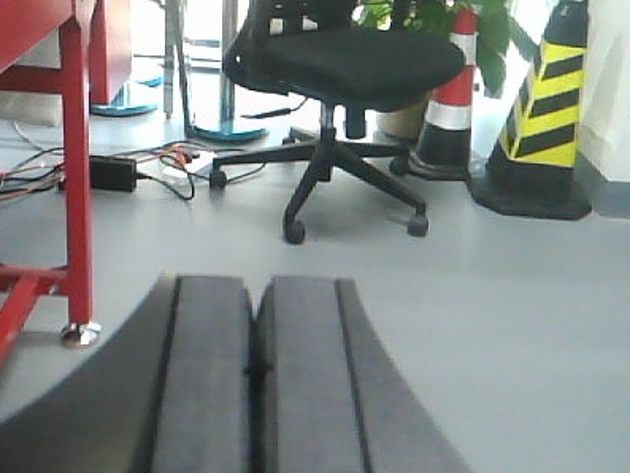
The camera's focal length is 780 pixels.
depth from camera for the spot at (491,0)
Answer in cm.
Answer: I'd estimate 230 cm.
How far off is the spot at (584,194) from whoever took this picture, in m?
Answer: 2.41 m.
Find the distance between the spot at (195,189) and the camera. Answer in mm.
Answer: I'd say 2275 mm.
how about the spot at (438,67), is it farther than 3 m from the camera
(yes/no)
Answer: no
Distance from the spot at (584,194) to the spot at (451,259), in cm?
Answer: Estimated: 62 cm.
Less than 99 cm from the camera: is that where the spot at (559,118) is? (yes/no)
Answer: no
